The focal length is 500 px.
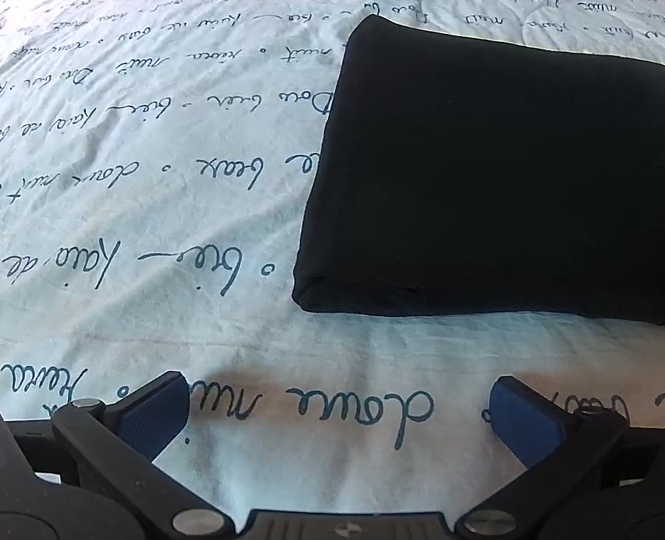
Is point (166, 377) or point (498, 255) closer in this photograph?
point (166, 377)

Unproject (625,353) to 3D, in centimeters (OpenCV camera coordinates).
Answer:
(10.7, 3.1, 15.8)

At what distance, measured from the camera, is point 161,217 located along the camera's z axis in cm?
22.2

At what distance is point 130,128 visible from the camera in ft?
0.912

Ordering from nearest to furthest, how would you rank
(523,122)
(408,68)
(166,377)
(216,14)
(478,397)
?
(166,377)
(478,397)
(523,122)
(408,68)
(216,14)

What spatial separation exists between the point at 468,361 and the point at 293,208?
0.104 m

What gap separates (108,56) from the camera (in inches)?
13.95

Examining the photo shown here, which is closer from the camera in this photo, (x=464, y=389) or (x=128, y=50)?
(x=464, y=389)

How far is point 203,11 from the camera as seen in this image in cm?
39.4

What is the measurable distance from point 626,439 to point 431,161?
0.154m

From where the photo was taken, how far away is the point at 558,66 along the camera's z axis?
0.258m

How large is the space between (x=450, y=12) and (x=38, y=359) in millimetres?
379

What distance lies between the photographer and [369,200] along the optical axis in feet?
0.649

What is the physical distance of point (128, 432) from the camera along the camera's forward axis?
0.102m

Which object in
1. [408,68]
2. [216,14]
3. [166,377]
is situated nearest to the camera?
[166,377]

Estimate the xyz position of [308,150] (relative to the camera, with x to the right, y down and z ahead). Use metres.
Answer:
(-0.012, -0.061, 0.249)

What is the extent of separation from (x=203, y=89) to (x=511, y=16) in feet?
0.845

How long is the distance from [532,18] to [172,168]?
0.317 metres

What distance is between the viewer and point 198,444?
0.491 feet

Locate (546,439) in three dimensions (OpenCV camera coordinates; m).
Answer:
(0.048, 0.039, 0.100)

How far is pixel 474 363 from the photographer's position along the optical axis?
0.539 feet

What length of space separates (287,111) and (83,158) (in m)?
0.125

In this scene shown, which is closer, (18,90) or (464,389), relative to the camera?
(464,389)
